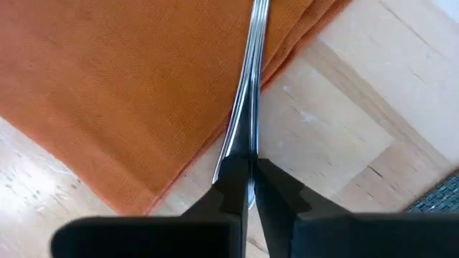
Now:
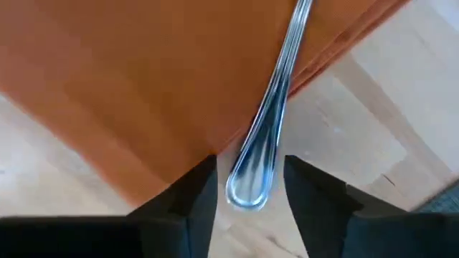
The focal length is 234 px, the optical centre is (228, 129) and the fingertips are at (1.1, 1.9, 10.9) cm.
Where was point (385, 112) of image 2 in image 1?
[362, 95]
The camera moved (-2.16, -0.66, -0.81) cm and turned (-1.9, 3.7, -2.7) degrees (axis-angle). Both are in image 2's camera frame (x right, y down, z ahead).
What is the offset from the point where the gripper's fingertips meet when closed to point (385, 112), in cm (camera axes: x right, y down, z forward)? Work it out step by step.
Match in image 1: (362, 95)
Lens distortion: small
Without the rotation = (362, 95) rotated by (1.9, -3.7, 2.7) degrees = (345, 94)
Shift in x = 345 − 385 = -40 px
Pixels from centre = 345 − 228 = 117 px
Depth = (focal length × move right − pixels from centre × move ahead) ÷ shift = (234 × (-2.16) − 117 × (-0.81)) ÷ (-40) = (-505.44 − (-94.77)) ÷ (-40) = -410.67 ÷ (-40) = 10.3 cm
Right of the camera = (x − centre x) × depth ÷ focal length = (385 − 228) × 10.3 ÷ 234 = 6.9 cm
Down from the camera = (y − centre y) × depth ÷ focal length = (112 − 129) × 10.3 ÷ 234 = -0.7 cm
Offset = (right, down, depth) − fingertips = (6.9, -0.7, 10.3) − (1.1, 1.9, 10.9) = (5.8, -2.6, -0.6) cm
Would closing now pinch that exact spot? no
